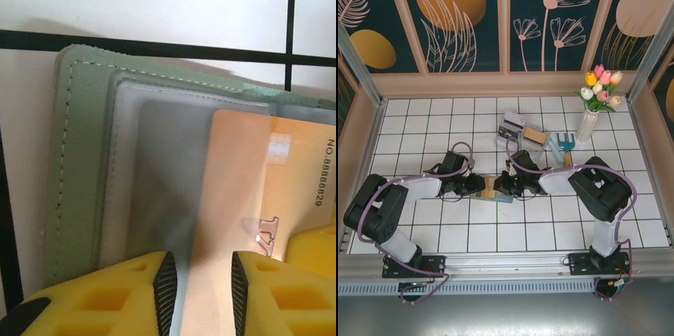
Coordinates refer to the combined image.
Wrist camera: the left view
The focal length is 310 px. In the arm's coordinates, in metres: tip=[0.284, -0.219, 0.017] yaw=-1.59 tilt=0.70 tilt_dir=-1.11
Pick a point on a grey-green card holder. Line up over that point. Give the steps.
Grey-green card holder: at (85, 159)
Spot straight below the gripper: (195, 260)
Error right in the picture ~ -0.031 m
Error up in the picture ~ 0.035 m
Picture right, in the arm's axes = (cos(yaw), sin(yaw)) = (cos(-1.59), sin(-1.59)) = (-0.019, -1.000)
Picture up, in the arm's axes = (-sin(yaw), cos(yaw)) = (1.000, -0.019)
Move = error right * picture right + error up * picture up = -0.031 * (-0.019, -1.000) + 0.035 * (1.000, -0.019) = (0.036, 0.030) m
New position = tip + move = (0.284, -0.219) + (0.036, 0.030) = (0.320, -0.189) m
Length of the move = sqrt(0.036**2 + 0.030**2) = 0.047 m
Lined up before moving (within 0.02 m)? 0.047 >= 0.02, so no
